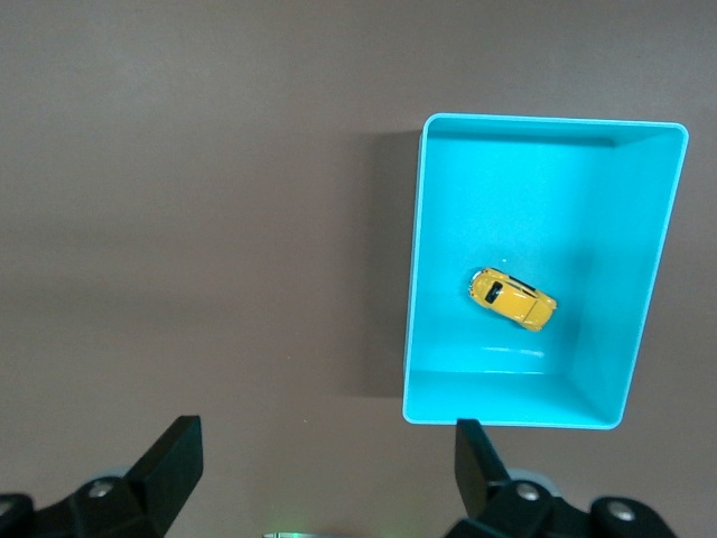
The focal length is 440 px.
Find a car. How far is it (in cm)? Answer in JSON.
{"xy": [499, 291], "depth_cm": 49.7}
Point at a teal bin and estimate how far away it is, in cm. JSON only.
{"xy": [556, 202], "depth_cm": 50.5}
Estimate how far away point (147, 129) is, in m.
0.485
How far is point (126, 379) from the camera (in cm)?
56.8
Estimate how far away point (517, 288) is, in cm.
49.8
